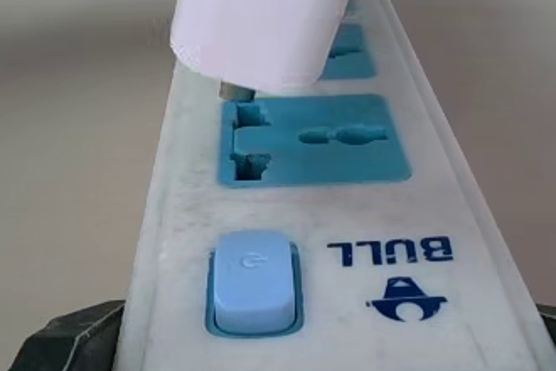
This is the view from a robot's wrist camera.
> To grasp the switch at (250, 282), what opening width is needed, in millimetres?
11 mm.
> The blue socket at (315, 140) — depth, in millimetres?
123 mm.
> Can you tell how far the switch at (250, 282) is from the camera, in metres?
0.09 m.
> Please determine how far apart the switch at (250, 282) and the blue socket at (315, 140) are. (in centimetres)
4 cm.
